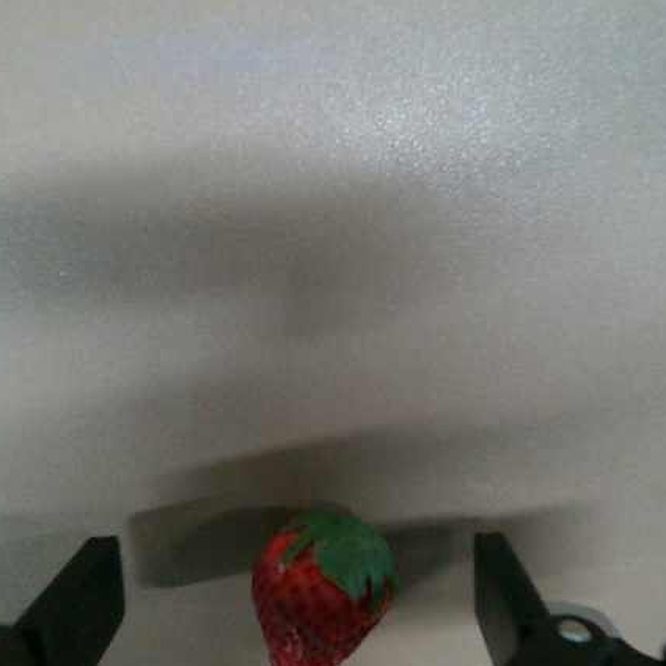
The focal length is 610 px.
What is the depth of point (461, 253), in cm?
13.2
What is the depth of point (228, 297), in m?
0.13
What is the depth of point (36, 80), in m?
0.12
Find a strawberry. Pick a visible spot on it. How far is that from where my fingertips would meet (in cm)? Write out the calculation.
Where the fingertips would meet: at (300, 547), depth ~ 16.4 cm
Strawberry: at (324, 574), depth ~ 12.6 cm
Forward = object depth - fingertip depth = 12.6 - 16.4 = -3.8 cm
Right of the fingertips ~ 0.8 cm
Down from the fingertips ~ -0.8 cm
Straight-line distance = sqrt(forward**2 + right**2 + down**2) = sqrt((-3.8)**2 + 0.8**2 + (-0.8)**2) = 4.0 cm
